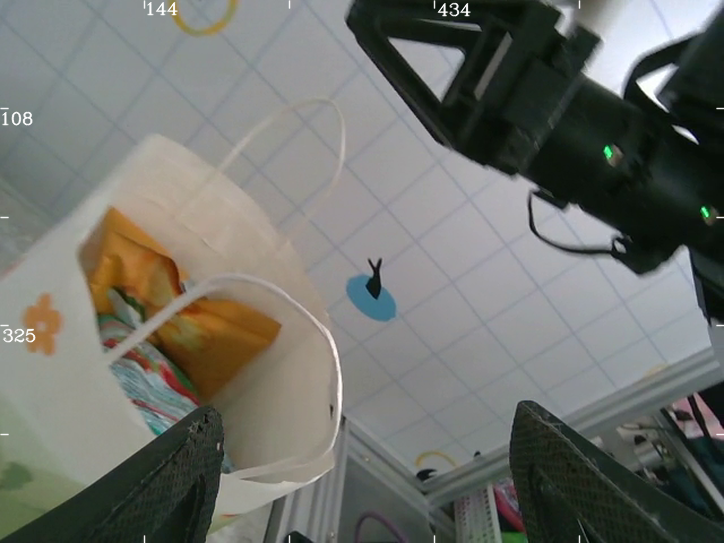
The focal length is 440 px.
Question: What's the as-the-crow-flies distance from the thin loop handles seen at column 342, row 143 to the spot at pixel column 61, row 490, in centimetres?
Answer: 40.3

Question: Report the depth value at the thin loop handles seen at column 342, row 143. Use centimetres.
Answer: 50.2

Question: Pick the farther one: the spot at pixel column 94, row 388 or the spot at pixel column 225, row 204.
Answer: spot at pixel column 225, row 204

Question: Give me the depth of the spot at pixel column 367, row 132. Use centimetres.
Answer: 49.9

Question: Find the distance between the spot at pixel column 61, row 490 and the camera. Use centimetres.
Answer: 21.4

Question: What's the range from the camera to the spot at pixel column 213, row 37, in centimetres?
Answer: 46.0

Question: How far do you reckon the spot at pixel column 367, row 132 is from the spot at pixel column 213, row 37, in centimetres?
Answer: 18.8

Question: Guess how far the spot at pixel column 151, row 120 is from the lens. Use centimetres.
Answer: 50.6

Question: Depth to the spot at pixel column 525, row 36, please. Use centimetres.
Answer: 17.8

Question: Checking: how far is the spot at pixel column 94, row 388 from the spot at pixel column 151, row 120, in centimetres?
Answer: 41.8

